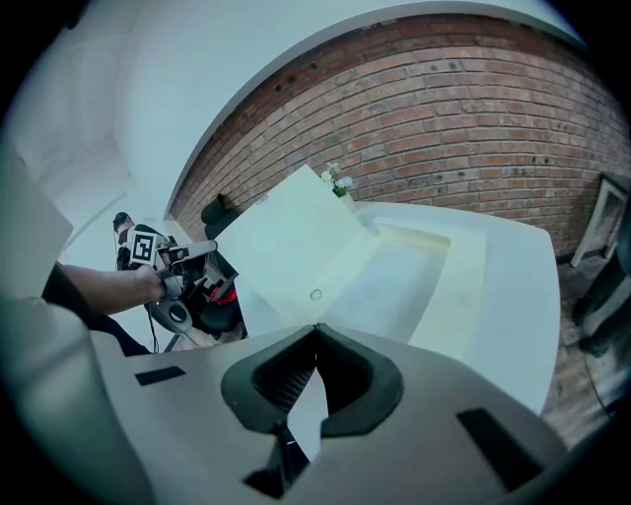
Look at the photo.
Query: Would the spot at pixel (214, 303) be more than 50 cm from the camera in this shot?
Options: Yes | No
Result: Yes
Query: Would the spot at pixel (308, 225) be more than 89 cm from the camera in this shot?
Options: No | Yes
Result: No
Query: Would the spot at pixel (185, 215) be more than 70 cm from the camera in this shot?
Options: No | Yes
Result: Yes
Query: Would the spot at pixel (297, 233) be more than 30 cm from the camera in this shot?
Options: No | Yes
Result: Yes
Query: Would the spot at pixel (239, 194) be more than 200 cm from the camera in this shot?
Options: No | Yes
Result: No
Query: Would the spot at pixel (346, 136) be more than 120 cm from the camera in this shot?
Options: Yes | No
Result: No
